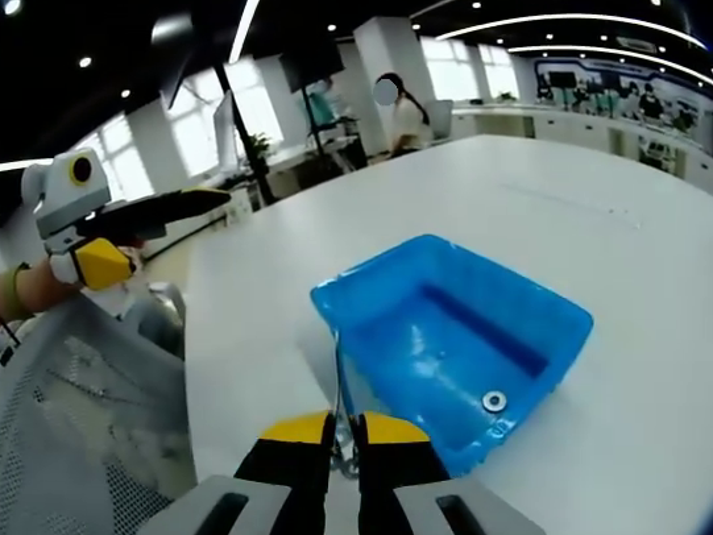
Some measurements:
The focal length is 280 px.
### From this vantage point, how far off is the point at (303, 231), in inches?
approx. 19.1 inches

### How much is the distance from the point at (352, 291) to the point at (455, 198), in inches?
approx. 12.4 inches

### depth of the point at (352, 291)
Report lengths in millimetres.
approx. 230 millimetres

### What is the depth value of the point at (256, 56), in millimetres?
approx. 3242 millimetres

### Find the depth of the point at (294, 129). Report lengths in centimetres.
approx. 397.2 centimetres

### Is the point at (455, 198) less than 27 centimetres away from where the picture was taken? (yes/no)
no

